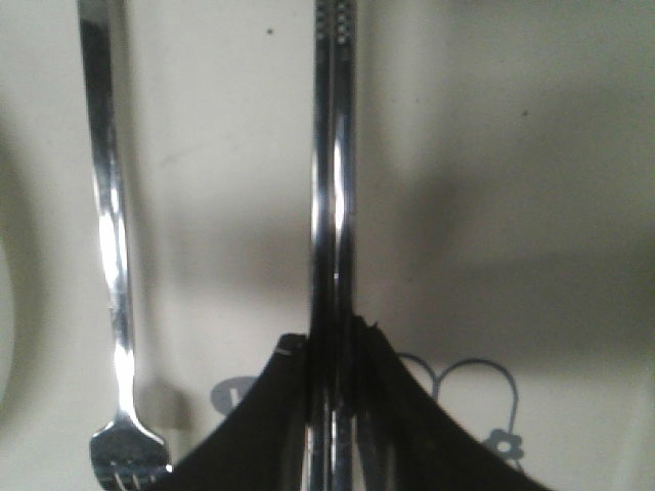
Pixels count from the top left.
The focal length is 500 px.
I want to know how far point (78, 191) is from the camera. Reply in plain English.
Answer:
Seen from the camera, point (78, 191) lies at a depth of 138 mm.
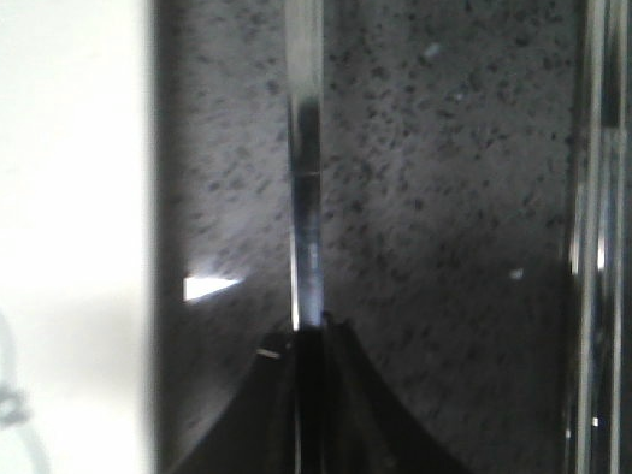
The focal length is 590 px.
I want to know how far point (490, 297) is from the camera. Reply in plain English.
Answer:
Seen from the camera, point (490, 297) lies at a depth of 140 mm.
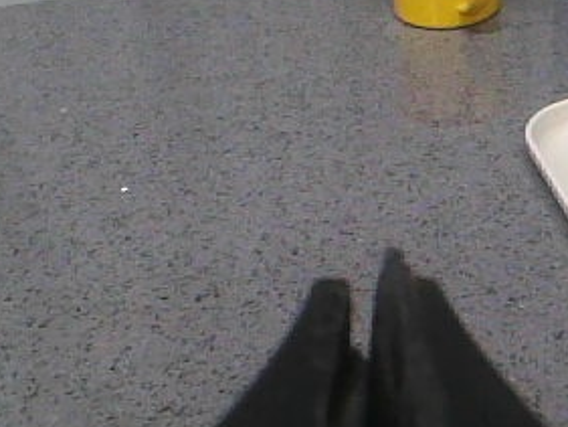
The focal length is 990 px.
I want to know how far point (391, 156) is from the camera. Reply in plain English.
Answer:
Seen from the camera, point (391, 156) lies at a depth of 473 mm.
